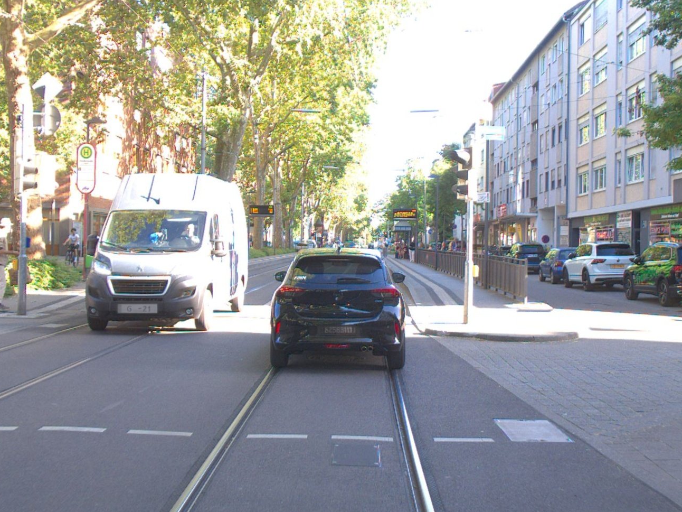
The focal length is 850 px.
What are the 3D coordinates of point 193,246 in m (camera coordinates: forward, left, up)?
(14.78, 2.54, 0.16)

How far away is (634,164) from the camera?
131 feet

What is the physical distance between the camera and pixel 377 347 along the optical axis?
10129 mm

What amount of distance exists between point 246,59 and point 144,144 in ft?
92.2

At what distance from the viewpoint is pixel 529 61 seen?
217ft

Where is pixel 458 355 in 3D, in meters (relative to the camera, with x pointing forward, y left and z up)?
(11.87, -1.64, -1.32)

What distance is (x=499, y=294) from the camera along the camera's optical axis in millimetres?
21985

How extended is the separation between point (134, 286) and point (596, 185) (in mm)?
37692

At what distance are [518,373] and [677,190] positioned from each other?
21.6m

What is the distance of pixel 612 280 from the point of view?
29.2 m

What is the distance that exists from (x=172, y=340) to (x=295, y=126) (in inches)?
2502

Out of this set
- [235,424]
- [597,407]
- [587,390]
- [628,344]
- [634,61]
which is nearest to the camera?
[235,424]

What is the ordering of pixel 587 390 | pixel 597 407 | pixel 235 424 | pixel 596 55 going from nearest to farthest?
pixel 235 424, pixel 597 407, pixel 587 390, pixel 596 55

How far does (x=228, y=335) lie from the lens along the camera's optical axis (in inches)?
544

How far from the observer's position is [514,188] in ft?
242

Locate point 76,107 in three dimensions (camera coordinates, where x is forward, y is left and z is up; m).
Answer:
(48.93, 15.14, 8.09)

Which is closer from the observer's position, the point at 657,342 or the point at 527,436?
the point at 527,436

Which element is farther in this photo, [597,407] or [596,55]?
[596,55]

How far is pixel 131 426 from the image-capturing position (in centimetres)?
713

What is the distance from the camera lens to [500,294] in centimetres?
2201

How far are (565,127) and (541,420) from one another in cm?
4945

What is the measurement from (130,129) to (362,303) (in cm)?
6577

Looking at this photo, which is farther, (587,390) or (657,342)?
(657,342)
